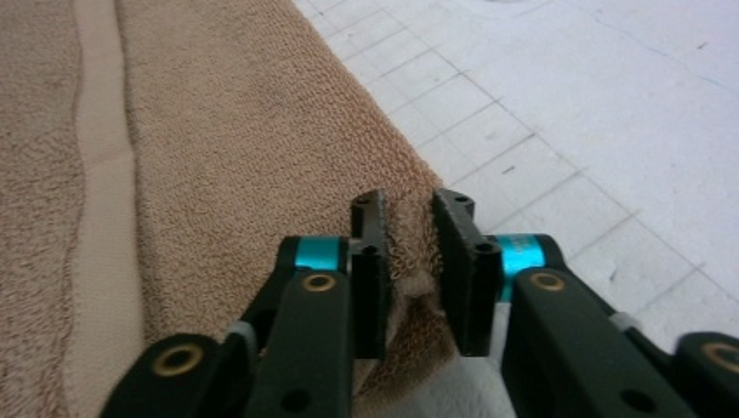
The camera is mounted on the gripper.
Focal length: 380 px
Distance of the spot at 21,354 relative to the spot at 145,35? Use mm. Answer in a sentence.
I'd say 156 mm.
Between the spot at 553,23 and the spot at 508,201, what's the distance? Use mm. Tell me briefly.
About 86 mm apart.
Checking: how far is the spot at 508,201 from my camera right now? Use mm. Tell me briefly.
About 115 mm.
